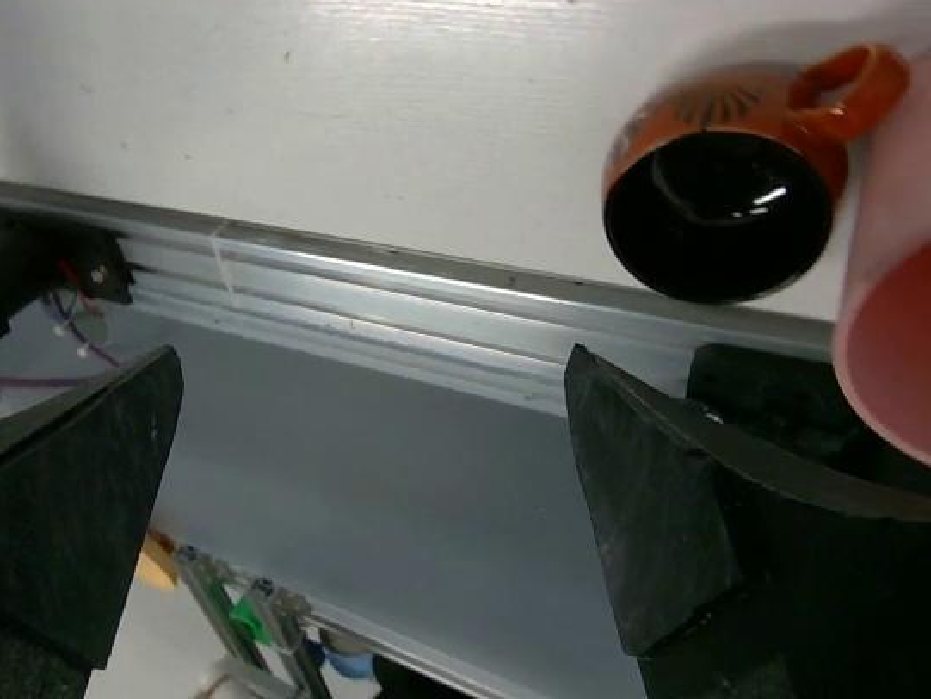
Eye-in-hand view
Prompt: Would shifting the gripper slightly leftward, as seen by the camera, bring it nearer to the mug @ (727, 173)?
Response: No

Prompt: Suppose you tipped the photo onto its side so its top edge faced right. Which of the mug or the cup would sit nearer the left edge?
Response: The cup

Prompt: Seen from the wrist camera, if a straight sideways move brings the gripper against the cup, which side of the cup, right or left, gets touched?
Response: Left

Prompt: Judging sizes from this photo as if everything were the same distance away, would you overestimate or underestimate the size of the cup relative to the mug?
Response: Overestimate

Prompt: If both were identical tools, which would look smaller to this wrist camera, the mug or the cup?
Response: The mug

